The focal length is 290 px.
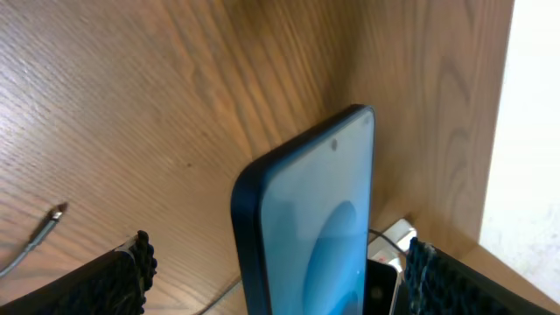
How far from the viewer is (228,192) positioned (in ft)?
0.938

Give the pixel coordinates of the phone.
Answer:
(324, 218)

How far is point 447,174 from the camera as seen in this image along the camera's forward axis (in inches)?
19.09

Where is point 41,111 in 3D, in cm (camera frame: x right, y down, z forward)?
(-15.4, -2.9, 17.9)

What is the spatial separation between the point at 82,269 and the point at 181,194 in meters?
0.195

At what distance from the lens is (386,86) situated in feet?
0.997

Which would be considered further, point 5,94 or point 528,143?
point 528,143

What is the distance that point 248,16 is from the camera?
20.4 cm

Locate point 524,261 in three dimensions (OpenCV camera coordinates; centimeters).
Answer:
(57.2, 24.5, 66.5)

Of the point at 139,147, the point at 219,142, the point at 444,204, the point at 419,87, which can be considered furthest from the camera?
the point at 444,204

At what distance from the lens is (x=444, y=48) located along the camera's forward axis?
1.027 ft

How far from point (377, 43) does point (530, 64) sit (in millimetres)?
244

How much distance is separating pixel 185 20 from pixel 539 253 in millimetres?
794

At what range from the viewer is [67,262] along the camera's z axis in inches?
9.72

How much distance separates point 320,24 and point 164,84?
132 mm

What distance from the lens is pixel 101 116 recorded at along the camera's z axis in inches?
7.73

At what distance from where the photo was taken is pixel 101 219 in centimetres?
23.9

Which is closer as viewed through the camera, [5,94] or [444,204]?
[5,94]
